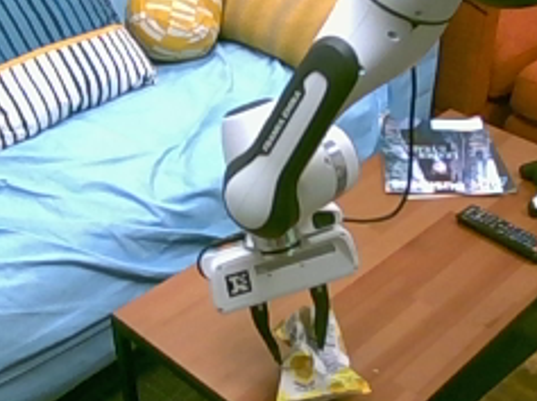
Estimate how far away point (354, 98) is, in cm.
91.1
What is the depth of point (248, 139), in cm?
108.1
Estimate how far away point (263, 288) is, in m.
1.16
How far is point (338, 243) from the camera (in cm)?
117.3
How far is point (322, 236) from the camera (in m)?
1.15
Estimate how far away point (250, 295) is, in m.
1.16
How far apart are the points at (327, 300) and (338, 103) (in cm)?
37.3
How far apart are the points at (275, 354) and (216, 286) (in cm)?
13.3
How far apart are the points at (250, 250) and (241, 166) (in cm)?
18.6
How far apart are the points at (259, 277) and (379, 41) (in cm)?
39.0
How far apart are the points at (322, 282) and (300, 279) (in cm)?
3.3
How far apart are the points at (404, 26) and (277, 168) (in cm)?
20.1
